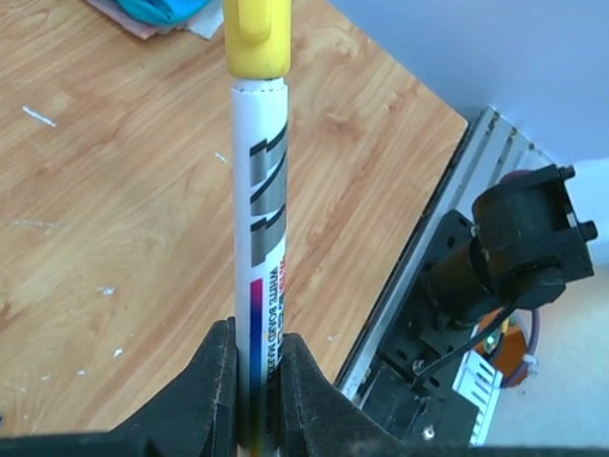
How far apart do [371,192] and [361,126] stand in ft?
0.267

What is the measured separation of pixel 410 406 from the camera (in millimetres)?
433

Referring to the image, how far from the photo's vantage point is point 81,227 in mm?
371

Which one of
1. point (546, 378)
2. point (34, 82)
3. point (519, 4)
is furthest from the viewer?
point (519, 4)

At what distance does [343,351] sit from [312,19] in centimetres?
38.2

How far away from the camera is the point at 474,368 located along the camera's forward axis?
19.25 inches

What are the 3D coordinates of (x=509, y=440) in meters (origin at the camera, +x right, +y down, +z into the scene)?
(0.174, 0.180, 0.466)

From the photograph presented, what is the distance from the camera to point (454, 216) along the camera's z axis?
1.858ft

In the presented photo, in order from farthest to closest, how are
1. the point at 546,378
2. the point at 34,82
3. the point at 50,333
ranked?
the point at 546,378 → the point at 34,82 → the point at 50,333

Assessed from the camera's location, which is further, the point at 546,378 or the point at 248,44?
the point at 546,378

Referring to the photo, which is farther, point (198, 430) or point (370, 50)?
point (370, 50)

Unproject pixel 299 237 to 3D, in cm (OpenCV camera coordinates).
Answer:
(-0.5, 0.8, 46.4)

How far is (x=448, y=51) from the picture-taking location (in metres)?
0.695

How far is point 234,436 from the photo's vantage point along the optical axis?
118 mm

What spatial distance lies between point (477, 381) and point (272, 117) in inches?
17.47

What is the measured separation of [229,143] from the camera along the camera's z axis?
18.78 inches

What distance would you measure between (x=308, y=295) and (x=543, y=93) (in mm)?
428

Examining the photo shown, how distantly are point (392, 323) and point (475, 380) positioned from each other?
9.6 cm

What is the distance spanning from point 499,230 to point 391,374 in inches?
5.49

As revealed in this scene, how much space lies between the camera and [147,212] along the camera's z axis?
15.86 inches

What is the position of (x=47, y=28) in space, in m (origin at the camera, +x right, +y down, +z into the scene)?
(-0.208, -0.161, 0.441)

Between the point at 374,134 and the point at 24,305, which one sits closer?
the point at 24,305

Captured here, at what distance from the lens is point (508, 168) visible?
673 millimetres
